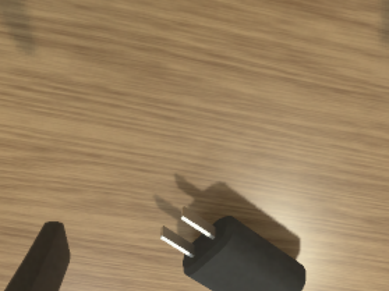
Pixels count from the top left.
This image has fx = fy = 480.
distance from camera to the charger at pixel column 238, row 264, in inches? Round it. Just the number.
7

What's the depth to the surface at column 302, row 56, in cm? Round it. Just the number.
16

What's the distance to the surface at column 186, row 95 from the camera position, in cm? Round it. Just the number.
17

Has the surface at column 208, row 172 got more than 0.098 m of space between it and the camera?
Yes.

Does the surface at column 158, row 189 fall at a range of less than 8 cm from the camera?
No.

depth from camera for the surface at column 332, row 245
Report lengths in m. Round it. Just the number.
0.20

